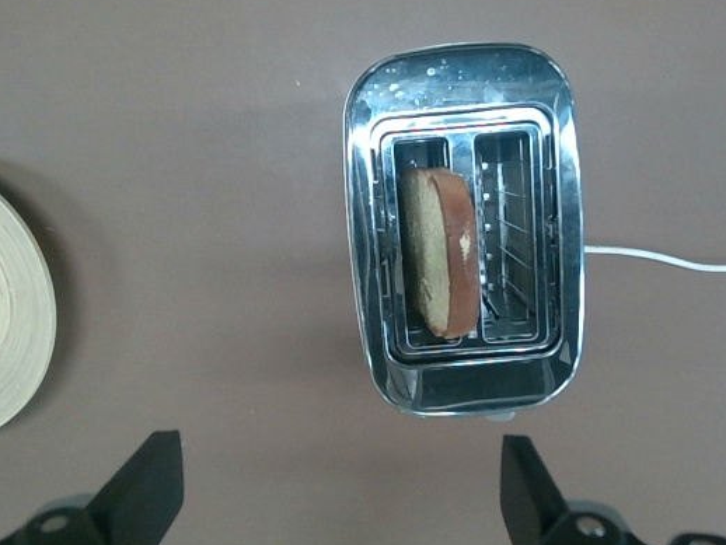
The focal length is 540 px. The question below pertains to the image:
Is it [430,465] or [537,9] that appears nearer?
[537,9]

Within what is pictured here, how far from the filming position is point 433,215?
0.326 metres

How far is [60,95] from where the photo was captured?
0.534 metres

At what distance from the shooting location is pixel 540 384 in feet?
1.218

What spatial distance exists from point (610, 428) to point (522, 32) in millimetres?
411

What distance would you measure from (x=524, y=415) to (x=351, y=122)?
1.228 feet

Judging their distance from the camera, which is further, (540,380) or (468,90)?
(540,380)

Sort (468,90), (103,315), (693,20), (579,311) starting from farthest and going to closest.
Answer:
(103,315) > (693,20) > (579,311) > (468,90)

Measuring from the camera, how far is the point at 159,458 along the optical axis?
13.8cm

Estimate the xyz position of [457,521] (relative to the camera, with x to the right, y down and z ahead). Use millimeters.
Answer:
(103, 270, 592)

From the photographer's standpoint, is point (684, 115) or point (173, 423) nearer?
point (684, 115)

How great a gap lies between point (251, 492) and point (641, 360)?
1.427 feet

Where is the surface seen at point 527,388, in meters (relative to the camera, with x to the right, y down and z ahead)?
(0.113, 0.080, 0.372)

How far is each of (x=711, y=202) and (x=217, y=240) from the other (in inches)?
19.38

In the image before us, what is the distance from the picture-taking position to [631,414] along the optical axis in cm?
56.1

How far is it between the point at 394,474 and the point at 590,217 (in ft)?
1.102

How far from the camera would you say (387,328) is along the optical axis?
1.218ft

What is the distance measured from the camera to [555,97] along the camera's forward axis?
0.334 metres

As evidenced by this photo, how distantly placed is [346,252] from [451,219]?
0.821 feet

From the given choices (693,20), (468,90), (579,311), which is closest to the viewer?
(468,90)

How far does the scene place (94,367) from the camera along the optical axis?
0.585 meters

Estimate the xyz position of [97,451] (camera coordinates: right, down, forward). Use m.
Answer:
(-0.286, 0.193, 0.601)

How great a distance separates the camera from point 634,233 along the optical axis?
20.74 inches
